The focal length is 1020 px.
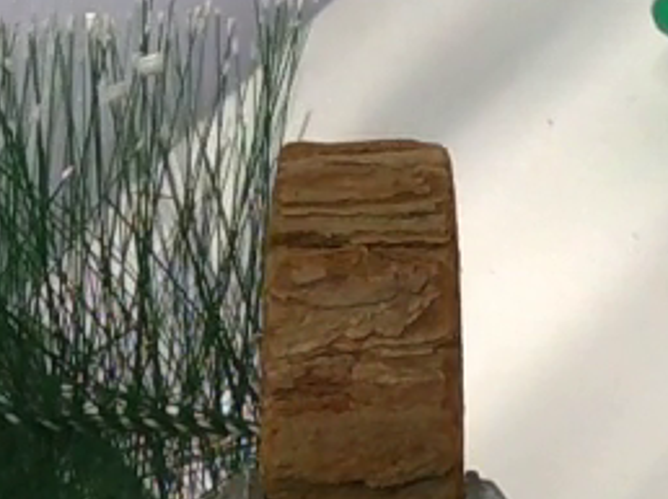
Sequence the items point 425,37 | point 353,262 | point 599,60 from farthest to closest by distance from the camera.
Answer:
point 425,37 → point 599,60 → point 353,262

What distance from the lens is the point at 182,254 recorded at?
0.173m

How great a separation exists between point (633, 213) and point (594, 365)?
4.23 inches

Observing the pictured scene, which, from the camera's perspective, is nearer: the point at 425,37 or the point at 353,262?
the point at 353,262

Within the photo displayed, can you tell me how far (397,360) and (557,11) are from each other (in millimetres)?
666

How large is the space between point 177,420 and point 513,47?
2.048 feet

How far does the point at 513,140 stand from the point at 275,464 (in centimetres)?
57.1

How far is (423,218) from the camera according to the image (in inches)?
5.44

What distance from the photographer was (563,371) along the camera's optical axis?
0.526m

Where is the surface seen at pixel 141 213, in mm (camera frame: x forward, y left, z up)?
(174, 32, 6)

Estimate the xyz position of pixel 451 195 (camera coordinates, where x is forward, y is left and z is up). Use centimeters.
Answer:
(14.1, -1.6, 0.7)

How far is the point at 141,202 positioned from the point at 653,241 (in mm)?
436

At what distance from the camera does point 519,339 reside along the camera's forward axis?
55.6 centimetres

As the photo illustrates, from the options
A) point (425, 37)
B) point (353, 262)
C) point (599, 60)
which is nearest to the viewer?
point (353, 262)

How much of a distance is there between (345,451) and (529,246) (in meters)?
0.488

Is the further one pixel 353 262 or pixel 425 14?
pixel 425 14

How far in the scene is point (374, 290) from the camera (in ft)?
0.437

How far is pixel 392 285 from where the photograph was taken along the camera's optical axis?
0.133 m

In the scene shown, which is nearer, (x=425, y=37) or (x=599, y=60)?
(x=599, y=60)

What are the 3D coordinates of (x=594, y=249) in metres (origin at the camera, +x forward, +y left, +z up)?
(0.574, -0.149, 0.000)

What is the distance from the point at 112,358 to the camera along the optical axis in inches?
6.70

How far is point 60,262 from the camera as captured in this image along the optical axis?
171mm

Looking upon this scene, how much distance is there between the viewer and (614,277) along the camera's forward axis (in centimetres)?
55.3
